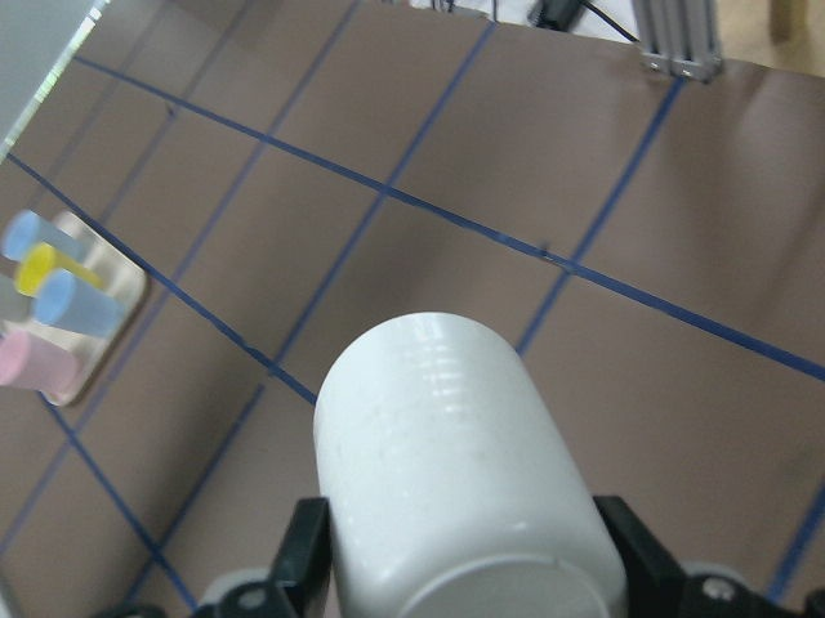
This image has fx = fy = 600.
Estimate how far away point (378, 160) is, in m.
0.708
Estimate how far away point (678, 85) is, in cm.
55.8
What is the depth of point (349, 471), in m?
0.146
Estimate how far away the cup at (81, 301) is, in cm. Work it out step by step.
Actual size ≈ 6.4 cm
Endpoints: (67, 330), (90, 285)
Size in pixels = √((90 − 67)² + (330 − 285)²) = 51 px
Distance from the camera = focal length × actual size / size in pixels = 600 × 6.4 / 51 = 75.3 cm
